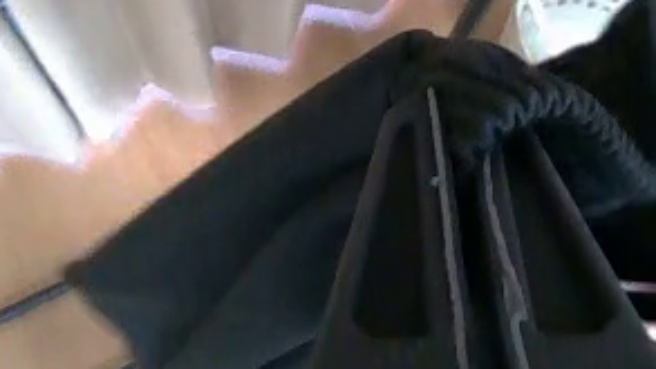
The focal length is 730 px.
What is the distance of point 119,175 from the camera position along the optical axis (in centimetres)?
124.4

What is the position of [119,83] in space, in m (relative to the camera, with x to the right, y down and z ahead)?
(-0.307, -0.152, 1.115)

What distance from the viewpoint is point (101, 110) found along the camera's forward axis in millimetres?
1149

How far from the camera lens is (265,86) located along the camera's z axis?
131.8cm

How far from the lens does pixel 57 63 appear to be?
96.2cm

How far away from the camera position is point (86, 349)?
114.9cm

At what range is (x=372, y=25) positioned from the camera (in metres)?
1.342

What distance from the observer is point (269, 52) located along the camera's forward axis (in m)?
1.252

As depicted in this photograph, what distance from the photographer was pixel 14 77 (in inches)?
37.42

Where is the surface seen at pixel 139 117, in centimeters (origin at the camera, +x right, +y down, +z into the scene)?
(-31.7, -11.6, 127.6)

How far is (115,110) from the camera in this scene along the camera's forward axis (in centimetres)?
118.1
